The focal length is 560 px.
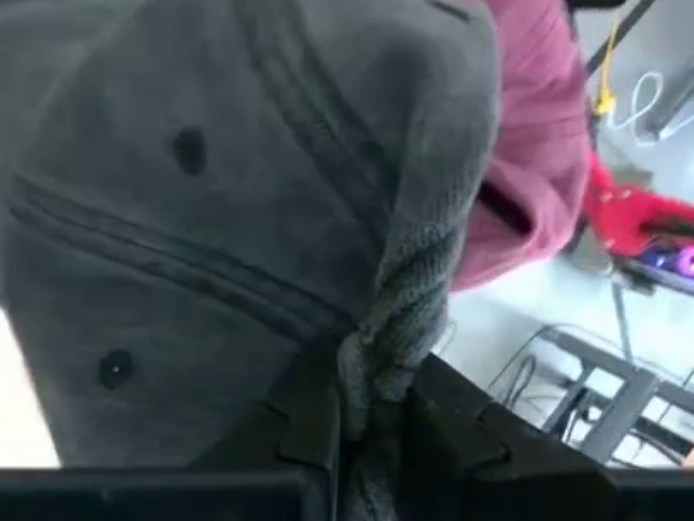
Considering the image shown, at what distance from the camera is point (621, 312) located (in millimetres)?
3365

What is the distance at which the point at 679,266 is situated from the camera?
264.4 centimetres

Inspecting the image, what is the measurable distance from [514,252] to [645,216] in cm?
20.5

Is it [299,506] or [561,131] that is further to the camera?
[561,131]

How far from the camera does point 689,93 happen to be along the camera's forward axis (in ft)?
10.15

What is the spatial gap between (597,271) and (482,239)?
2973 millimetres

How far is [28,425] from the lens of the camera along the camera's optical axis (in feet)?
1.46

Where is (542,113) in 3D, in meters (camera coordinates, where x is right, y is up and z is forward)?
(0.102, 0.077, 0.301)

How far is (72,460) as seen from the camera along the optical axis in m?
0.14

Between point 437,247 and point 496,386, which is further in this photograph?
point 496,386

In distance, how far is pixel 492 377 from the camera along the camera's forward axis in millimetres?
2791

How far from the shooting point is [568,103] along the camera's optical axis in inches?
12.08

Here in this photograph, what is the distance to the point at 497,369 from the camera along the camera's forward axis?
9.168 ft

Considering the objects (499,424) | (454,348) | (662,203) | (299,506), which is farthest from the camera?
(454,348)

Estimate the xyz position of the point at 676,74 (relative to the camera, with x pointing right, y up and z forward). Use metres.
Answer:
(1.676, 0.954, 2.975)

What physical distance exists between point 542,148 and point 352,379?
0.25 m

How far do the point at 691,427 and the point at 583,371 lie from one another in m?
0.55

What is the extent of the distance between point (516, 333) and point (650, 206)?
246.2cm

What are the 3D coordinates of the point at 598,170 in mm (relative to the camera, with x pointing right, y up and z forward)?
(200, 72, 461)

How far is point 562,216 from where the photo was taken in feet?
1.00

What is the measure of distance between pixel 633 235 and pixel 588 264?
8.715ft

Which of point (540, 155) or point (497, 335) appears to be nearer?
point (540, 155)

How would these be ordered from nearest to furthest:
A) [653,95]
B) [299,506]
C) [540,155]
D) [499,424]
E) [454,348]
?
1. [299,506]
2. [499,424]
3. [540,155]
4. [454,348]
5. [653,95]
